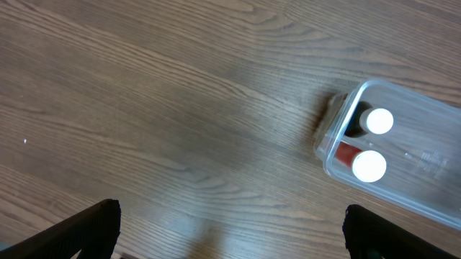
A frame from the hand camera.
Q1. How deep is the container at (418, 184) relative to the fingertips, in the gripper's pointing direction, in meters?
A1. 0.236 m.

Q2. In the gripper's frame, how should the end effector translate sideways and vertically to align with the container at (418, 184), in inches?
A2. 12.3 in right / 7.0 in down.

